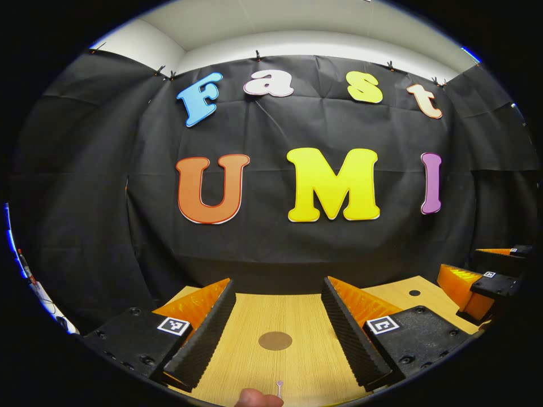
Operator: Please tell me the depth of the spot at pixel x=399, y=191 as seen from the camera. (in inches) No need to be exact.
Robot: approx. 22 in
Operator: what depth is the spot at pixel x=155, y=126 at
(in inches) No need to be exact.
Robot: approx. 23 in
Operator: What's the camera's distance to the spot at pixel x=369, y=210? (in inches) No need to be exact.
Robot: approx. 22 in
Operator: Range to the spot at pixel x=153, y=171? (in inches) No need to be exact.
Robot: approx. 23 in
